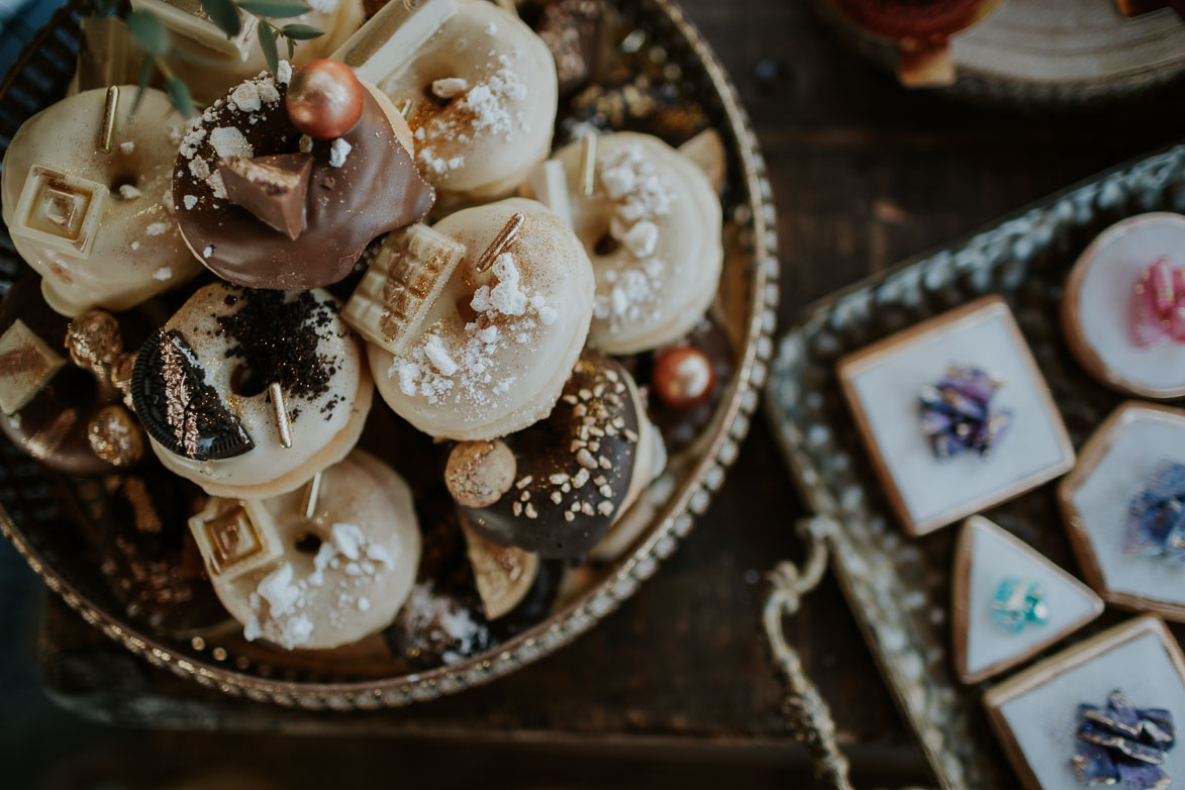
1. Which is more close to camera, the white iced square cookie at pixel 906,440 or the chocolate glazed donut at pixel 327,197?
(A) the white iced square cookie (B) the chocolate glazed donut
(B) the chocolate glazed donut
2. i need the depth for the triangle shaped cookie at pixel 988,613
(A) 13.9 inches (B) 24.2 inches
(A) 13.9 inches
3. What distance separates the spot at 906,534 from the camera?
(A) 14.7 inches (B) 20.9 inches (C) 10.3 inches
(A) 14.7 inches
